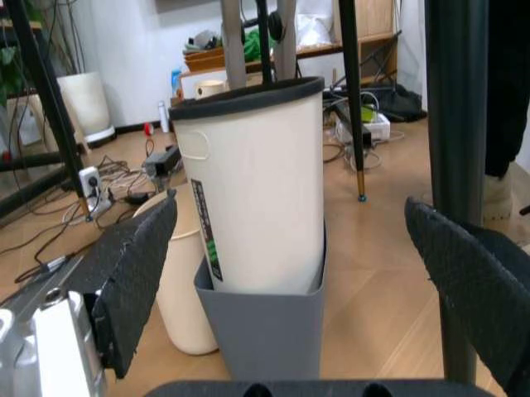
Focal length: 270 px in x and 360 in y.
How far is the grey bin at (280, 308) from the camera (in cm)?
40.4
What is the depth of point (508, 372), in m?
0.077
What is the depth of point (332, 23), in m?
2.307
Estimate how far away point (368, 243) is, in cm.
83.6
